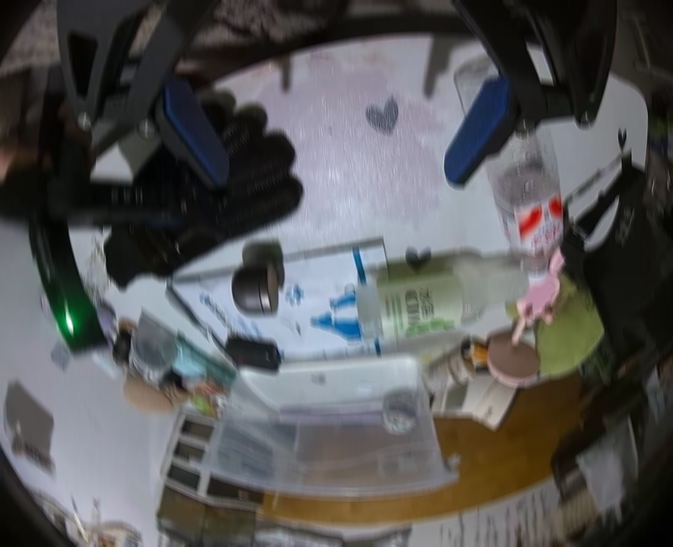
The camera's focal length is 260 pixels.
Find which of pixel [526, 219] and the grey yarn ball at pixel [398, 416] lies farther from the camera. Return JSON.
{"answer": "grey yarn ball at pixel [398, 416]"}

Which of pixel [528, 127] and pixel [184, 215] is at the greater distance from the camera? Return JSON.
{"answer": "pixel [184, 215]"}

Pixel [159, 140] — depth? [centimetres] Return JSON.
{"answer_cm": 19.1}

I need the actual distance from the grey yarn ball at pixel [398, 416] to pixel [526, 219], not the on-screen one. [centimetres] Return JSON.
{"answer_cm": 28.4}

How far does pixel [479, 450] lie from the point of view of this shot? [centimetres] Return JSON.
{"answer_cm": 76.4}

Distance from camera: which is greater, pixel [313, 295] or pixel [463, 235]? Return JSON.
{"answer": "pixel [313, 295]"}

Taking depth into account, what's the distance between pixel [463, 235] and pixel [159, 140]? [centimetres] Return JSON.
{"answer_cm": 32.7}

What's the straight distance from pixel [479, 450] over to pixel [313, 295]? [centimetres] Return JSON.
{"answer_cm": 112.8}

